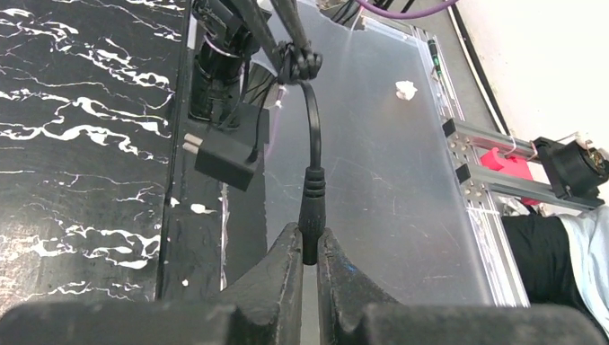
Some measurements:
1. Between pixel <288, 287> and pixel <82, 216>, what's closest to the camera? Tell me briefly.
Pixel <288, 287> is nearer the lens.
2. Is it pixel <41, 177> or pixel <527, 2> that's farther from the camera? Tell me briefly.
pixel <527, 2>
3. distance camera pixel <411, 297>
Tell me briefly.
537 mm.
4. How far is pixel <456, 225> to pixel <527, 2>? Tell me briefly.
2489 mm or so.
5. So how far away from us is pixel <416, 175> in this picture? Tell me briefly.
676 mm.
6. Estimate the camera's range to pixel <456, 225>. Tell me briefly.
657 mm, roughly.
